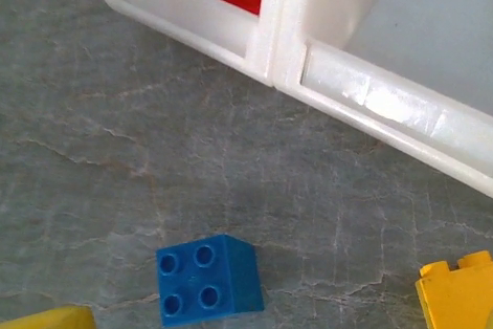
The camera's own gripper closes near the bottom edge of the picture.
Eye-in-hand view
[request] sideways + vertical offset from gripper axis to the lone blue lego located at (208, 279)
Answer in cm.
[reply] Left by 3.2 cm / down by 3.7 cm.
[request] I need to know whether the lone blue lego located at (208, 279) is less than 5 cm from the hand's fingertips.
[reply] No.
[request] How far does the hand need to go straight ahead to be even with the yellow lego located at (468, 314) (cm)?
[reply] 3.9 cm.
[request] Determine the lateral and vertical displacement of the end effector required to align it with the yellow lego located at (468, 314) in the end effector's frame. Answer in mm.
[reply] Right by 63 mm / down by 36 mm.
